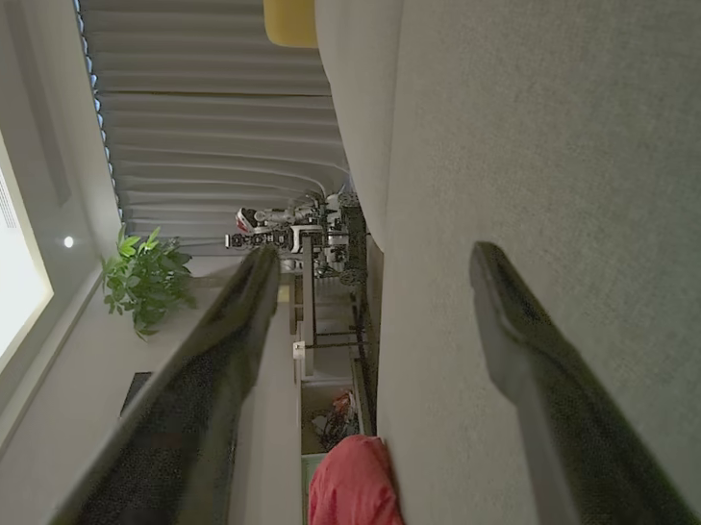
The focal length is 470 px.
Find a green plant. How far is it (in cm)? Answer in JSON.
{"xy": [146, 276], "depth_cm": 363.1}
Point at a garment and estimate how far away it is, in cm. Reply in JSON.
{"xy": [351, 483], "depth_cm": 48.9}
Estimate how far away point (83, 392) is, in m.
3.124
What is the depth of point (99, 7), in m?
3.521
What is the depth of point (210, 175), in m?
4.228
